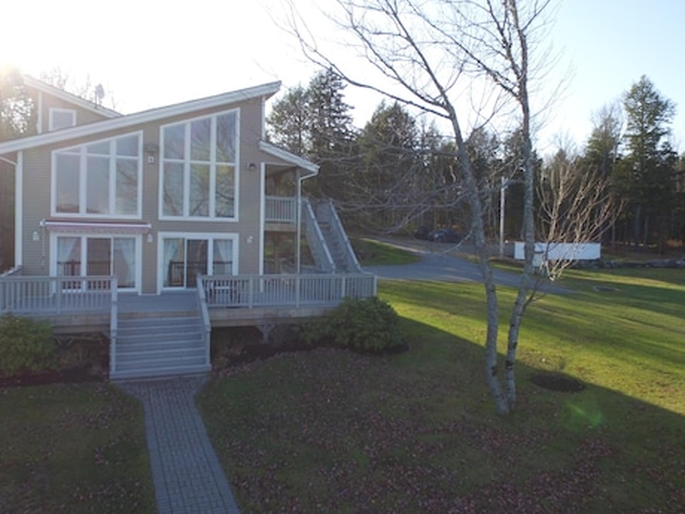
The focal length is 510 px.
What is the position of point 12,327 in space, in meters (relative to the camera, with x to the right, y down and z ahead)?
(-7.46, 1.58, 11.43)

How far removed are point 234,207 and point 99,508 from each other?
1140cm

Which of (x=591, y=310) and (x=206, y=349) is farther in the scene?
(x=591, y=310)

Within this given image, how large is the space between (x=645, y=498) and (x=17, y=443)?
388 inches

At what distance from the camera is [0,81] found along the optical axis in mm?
24272

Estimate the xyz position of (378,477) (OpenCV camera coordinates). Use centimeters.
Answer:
(55, 332, 776)

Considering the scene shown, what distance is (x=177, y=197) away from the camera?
16449 millimetres

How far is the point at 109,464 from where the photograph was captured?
314 inches

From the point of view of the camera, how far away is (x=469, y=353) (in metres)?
13.7

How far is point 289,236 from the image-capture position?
22.2 meters

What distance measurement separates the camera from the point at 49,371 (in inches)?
460

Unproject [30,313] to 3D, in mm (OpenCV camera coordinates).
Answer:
(-7576, 1368, 12278)

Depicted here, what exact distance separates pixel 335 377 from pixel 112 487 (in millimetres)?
5565

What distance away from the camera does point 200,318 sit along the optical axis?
14.0 m

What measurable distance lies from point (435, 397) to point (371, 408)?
1.50 meters

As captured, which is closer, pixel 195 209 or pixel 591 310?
pixel 195 209

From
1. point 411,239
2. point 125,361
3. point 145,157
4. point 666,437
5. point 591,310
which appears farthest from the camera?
point 411,239

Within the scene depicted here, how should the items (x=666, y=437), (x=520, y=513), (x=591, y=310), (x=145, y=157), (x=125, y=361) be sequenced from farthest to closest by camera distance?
(x=591, y=310) → (x=145, y=157) → (x=125, y=361) → (x=666, y=437) → (x=520, y=513)

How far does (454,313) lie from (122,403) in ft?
39.8

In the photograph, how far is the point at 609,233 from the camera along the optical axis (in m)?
57.6

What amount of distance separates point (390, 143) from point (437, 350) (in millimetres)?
6532

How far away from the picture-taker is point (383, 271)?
31.9m

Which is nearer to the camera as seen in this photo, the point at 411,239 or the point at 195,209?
the point at 195,209
